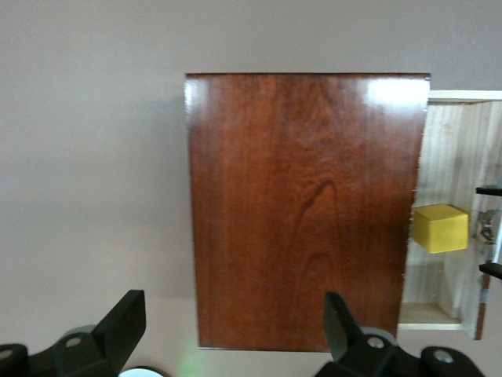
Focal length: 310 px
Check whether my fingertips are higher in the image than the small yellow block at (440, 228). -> No.
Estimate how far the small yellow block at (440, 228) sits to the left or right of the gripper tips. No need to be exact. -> Right by 25 cm.
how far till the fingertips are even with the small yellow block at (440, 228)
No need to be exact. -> About 23 cm.
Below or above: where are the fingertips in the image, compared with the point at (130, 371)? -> Above.
